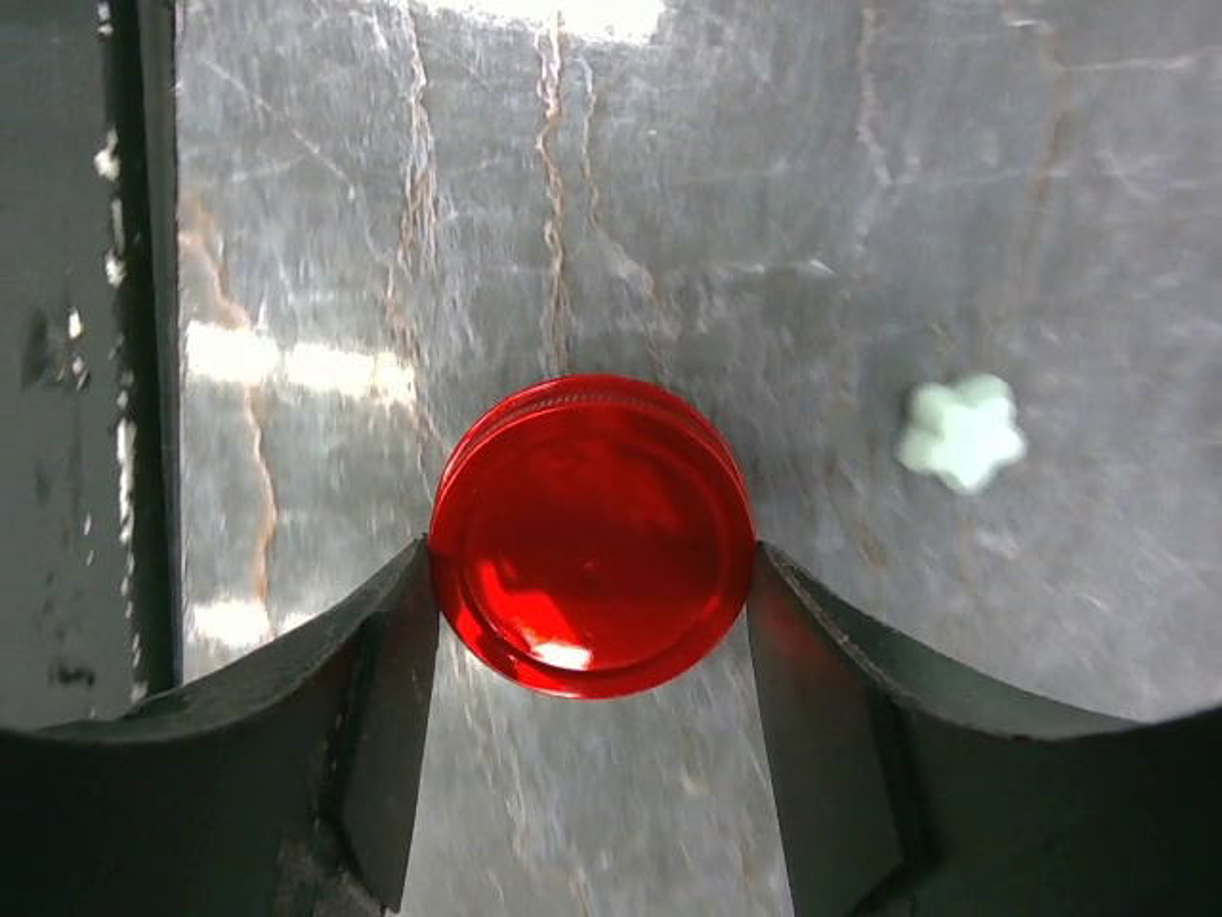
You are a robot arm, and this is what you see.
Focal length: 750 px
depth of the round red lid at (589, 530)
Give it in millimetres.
I'd estimate 141 millimetres.
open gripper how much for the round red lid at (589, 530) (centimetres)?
Around 6.1 centimetres, I'd say.
